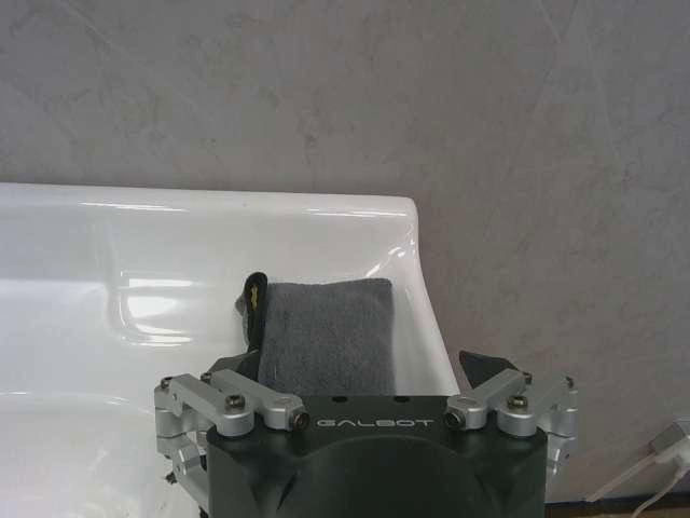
Quick one: point column 374, row 17 or point column 453, row 194, which is farther out from the camera?
point column 453, row 194

distance camera point column 611, row 258
In cm, please. Roughly is fine.
41 centimeters

Is the gap between the camera and the towel @ column 327, row 336 smaller than 30 centimeters?
yes

So how far away from us is point column 99, row 431 in this picture (cm)? Roughly is fine.
25 centimeters

Is point column 571, row 300 less than 90 centimeters away from where the picture was taken?
yes

Kindly provide the distance between the towel @ column 327, row 336 and point column 194, row 80. In cm, please. Roughly is fine.
18 centimeters

How far is point column 225, row 315 from me, looking through this camera (cm)? Roughly is fine.
30 centimeters

Tell me the distance from the camera to point column 194, row 80. In cm, please. Roughly is fine.
26 centimeters

